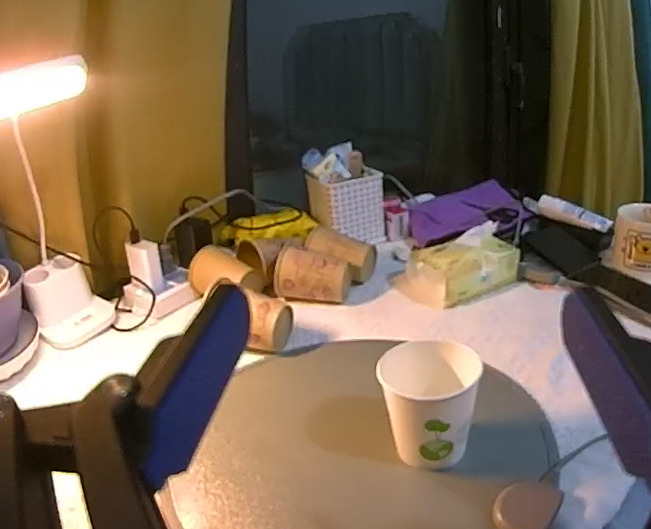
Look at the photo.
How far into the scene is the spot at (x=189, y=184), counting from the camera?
The camera is 25.3 inches from the spot at (x=189, y=184).
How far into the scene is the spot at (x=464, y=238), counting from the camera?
The camera is 21.3 inches from the spot at (x=464, y=238).
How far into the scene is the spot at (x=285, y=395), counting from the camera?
The camera is 16.7 inches from the spot at (x=285, y=395).
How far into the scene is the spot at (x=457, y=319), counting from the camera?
The camera is 20.6 inches from the spot at (x=457, y=319).
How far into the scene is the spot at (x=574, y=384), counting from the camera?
The camera is 15.0 inches from the spot at (x=574, y=384).
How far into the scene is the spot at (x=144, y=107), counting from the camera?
The camera is 21.7 inches from the spot at (x=144, y=107).
